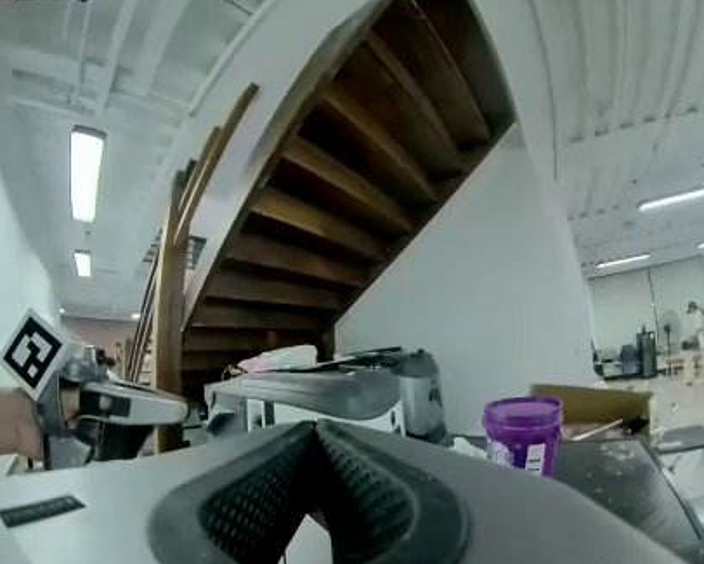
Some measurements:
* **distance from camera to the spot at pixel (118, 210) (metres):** 1.924
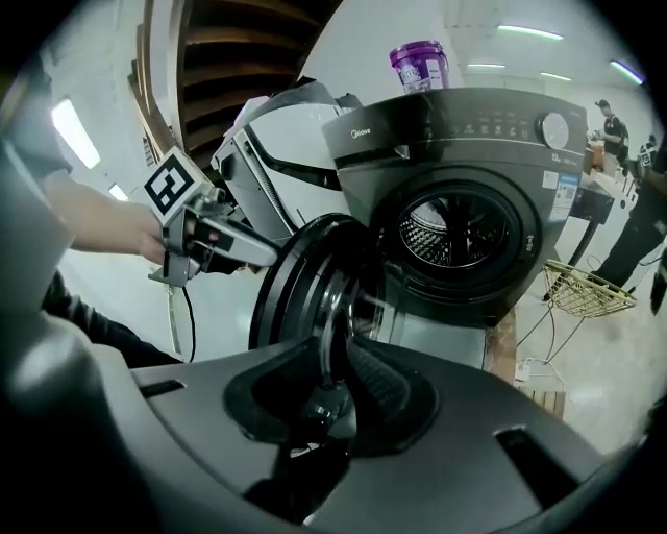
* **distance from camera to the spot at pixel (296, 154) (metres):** 0.538
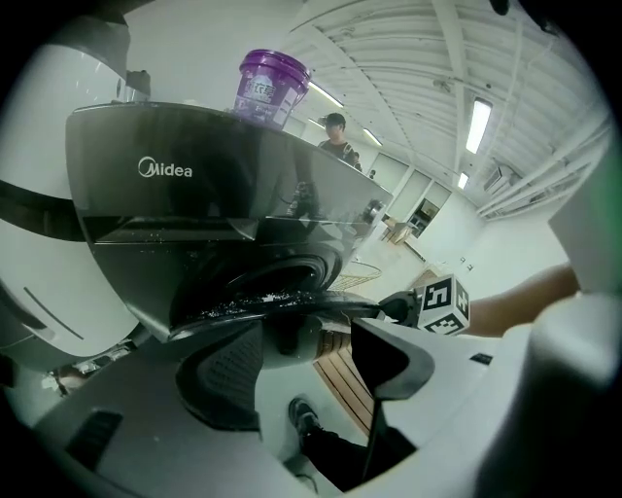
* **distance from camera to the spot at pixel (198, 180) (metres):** 0.102
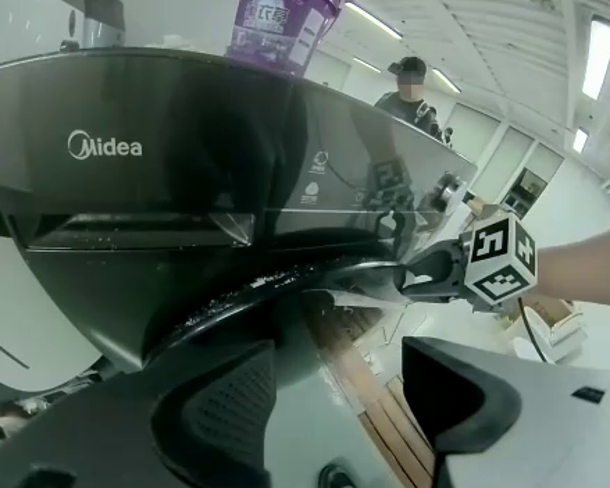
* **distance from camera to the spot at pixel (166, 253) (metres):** 0.152
